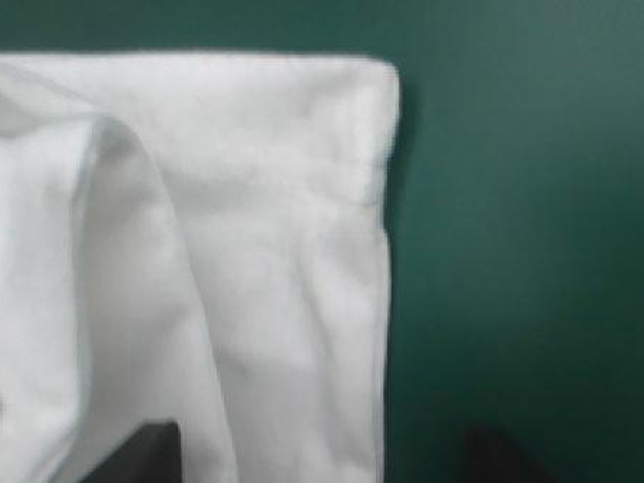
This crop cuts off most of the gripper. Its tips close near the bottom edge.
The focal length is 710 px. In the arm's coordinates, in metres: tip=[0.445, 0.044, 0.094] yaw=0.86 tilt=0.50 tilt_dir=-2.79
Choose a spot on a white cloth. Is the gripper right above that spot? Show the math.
White cloth: at (139, 285)
Going straight down, the gripper lands at: (344, 454)
Gap right in the picture ≈ -0.032 m
Gap up in the picture ≈ 0.031 m
Picture right, in the arm's axes = (cos(yaw), sin(yaw)) = (cos(0.86), sin(0.86)) = (0.652, 0.758)
Picture up, in the arm's axes = (-sin(yaw), cos(yaw)) = (-0.758, 0.652)
Move = gap right × picture right + gap up × picture up = -0.032 × (0.652, 0.758) + 0.031 × (-0.758, 0.652) = (-0.044, -0.004) m
Target = tip + move = (0.445, 0.044) + (-0.044, -0.004) = (0.401, 0.040) m
Length of the move = √((-0.044)² + (-0.004)²) = 0.044 m
Lined up (within 0.02 m)? 0.044 ≥ 0.02, so no
